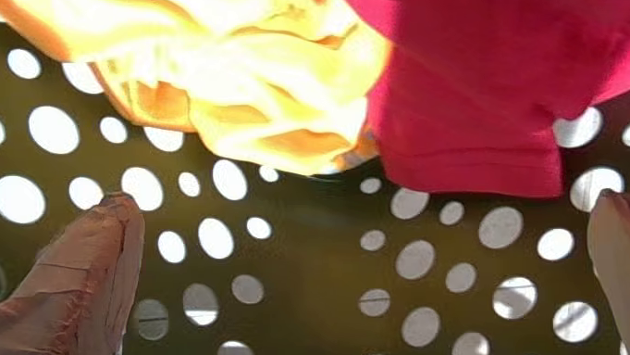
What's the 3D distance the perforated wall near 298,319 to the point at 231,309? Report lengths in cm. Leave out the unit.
2.7
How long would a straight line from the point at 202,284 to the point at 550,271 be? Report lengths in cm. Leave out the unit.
12.3
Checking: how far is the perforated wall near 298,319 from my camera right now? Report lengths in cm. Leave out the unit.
23.4
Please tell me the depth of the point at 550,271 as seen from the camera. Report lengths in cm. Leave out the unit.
19.5
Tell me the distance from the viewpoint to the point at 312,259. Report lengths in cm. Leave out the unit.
24.9
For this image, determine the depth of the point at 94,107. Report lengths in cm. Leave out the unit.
21.9
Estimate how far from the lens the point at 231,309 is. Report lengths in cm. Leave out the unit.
22.5
